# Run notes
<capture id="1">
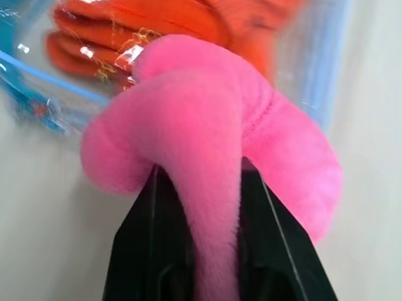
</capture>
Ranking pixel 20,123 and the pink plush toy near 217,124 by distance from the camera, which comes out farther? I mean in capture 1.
pixel 20,123

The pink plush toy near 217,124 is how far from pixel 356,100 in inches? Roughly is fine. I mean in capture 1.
6

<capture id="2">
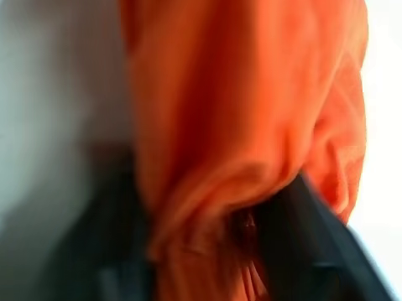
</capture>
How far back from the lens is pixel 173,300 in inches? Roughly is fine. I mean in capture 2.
3

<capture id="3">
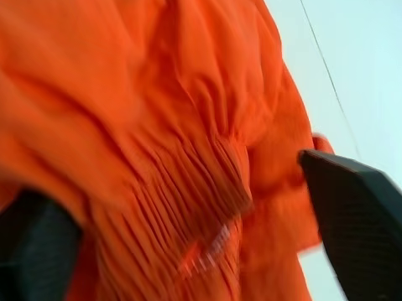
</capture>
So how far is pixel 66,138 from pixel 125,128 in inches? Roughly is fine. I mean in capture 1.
4

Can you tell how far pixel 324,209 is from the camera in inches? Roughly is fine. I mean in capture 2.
3

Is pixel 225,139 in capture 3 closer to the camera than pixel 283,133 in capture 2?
no

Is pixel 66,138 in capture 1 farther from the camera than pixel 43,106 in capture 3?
yes

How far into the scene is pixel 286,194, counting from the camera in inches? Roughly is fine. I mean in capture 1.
4

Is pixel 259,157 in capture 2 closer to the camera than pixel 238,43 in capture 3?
yes

